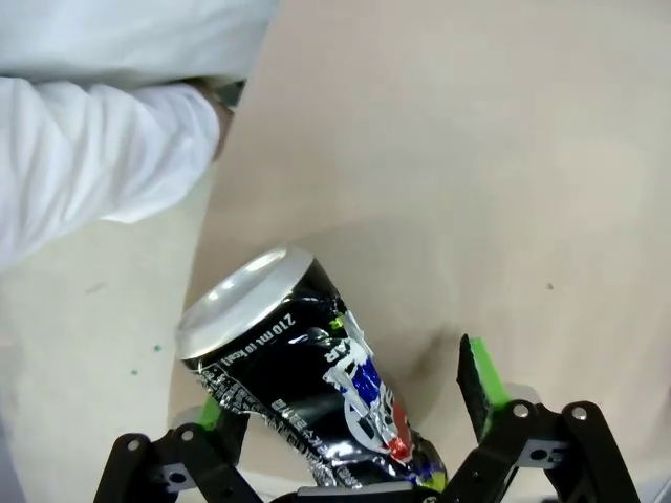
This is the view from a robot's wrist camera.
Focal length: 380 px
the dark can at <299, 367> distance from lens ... 10 cm
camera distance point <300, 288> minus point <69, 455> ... -111 cm
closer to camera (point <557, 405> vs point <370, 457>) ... point <370, 457>
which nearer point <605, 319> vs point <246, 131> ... point <246, 131>
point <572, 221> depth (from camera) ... 15 cm
